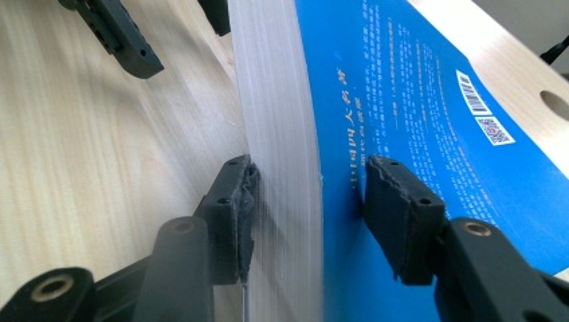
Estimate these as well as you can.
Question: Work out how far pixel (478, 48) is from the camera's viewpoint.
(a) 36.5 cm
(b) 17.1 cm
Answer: (a) 36.5 cm

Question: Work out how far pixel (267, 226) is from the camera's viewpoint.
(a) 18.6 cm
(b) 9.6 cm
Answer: (b) 9.6 cm

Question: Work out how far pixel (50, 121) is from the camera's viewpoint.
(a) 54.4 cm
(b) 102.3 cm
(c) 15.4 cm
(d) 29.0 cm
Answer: (c) 15.4 cm

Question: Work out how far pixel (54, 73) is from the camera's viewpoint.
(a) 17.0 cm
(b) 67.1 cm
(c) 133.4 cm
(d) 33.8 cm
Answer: (a) 17.0 cm

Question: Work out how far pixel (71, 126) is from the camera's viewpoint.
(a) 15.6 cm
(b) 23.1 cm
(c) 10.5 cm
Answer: (a) 15.6 cm

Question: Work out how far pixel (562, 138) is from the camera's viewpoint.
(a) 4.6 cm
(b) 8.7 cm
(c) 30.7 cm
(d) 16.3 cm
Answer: (c) 30.7 cm

